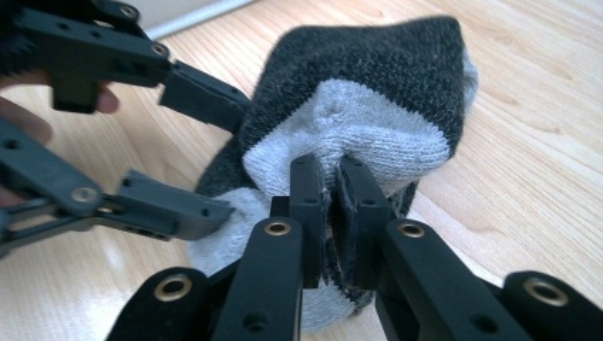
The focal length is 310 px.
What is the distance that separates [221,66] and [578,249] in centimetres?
25.7

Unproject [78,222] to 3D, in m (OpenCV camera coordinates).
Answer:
(-0.071, 0.017, 0.098)

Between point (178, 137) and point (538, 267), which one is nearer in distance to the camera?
point (538, 267)

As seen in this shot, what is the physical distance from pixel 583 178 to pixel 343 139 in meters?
0.189

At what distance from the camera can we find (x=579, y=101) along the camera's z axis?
0.225m

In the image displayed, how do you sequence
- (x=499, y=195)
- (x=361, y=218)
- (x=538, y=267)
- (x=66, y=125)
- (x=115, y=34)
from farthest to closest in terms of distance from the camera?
(x=66, y=125) > (x=499, y=195) > (x=538, y=267) > (x=115, y=34) > (x=361, y=218)

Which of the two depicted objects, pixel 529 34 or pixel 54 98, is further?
pixel 529 34

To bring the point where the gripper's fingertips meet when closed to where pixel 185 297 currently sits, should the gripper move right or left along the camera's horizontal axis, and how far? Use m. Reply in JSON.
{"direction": "left", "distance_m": 0.029}

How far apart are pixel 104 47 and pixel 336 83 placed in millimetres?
91

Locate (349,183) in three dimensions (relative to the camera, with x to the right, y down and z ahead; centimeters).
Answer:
(1.3, 0.4, 8.6)

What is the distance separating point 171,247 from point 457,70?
158 millimetres

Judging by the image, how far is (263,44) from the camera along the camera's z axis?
0.252 metres

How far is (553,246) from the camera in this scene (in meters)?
0.170

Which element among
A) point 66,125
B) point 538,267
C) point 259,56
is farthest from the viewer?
point 259,56

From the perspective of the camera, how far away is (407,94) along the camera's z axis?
0.098m

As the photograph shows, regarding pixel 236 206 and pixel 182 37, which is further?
pixel 182 37

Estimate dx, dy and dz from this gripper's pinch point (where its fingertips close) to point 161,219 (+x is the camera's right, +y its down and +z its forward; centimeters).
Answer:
(-6.1, 1.2, 0.3)

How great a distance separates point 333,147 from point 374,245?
3.6 cm

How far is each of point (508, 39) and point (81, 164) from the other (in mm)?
339

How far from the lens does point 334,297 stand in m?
0.130

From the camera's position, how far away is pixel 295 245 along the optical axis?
6.3 centimetres

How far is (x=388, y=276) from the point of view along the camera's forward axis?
0.232 ft

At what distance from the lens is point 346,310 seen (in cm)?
13.3

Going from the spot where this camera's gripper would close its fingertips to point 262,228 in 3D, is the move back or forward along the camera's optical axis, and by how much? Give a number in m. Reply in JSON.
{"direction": "back", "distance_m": 0.044}

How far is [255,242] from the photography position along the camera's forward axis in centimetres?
6.4

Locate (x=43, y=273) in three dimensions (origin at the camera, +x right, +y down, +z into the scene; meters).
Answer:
(-0.133, 0.053, 0.158)

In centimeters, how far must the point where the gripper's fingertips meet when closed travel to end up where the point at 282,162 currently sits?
1.8
